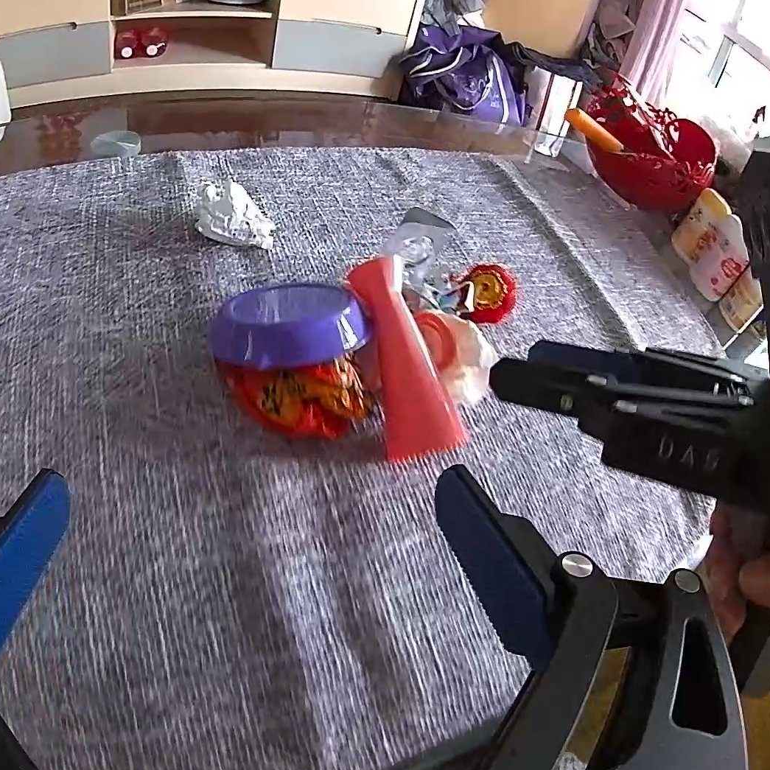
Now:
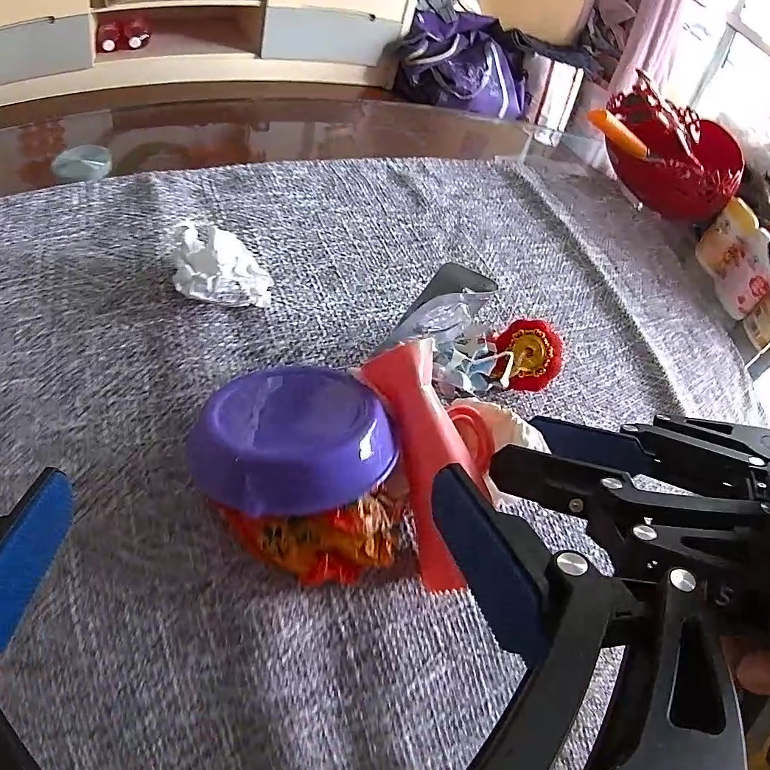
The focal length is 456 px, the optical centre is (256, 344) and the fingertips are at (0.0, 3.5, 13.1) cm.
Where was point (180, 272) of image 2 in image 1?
[202, 219]
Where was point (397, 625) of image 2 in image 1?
[374, 492]
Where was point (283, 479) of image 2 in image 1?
[278, 340]
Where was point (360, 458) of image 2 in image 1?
[338, 330]
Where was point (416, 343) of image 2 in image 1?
[388, 257]
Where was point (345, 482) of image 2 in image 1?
[326, 345]
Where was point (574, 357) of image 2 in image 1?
[535, 306]
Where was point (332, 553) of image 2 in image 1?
[315, 402]
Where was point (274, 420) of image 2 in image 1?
[273, 307]
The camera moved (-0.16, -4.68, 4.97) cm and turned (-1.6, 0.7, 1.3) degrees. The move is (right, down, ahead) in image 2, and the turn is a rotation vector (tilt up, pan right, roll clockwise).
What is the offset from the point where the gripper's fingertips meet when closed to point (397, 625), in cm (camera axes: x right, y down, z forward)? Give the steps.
In image 1: (374, 492)
Lens distortion: too large to triangulate
Depth ≈ 14.1 cm
Right of the camera ≈ 5.3 cm
Down from the camera ≈ 10.5 cm
From the fingertips = (right, down, depth) − fingertips = (5.3, 10.5, 14.1) − (0.0, 3.5, 13.1) = (5.3, 7.0, 1.0) cm
Is that point where the fingertips would close? no
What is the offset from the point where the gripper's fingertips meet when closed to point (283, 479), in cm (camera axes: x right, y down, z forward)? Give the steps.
In image 1: (278, 340)
Lens distortion: small
Corrected for the turn = (278, 340) rotated by (1.6, -0.7, -1.3) degrees = (272, 327)
Shift in y = 327 − 479 = -152 px
Pixels from centre = 327 − 344 = -17 px
Depth = (focal length × move down − pixels from centre × move ahead) ÷ shift = (456 × (-4.68) − (-17) × 4.97) ÷ (-152) = (-2134.08 − (-84.49)) ÷ (-152) = -2049.59 ÷ (-152) = 13.5 cm
Right of the camera = (x − centre x) × depth ÷ focal length = (283 − 256) × 13.5 ÷ 456 = 0.8 cm
Down from the camera = (y − centre y) × depth ÷ focal length = (479 − 344) × 13.5 ÷ 456 = 4.0 cm
From the fingertips = (right, down, depth) − fingertips = (0.8, 4.0, 13.5) − (0.0, 3.5, 13.1) = (0.8, 0.5, 0.4) cm
Is that point where the fingertips would close? yes
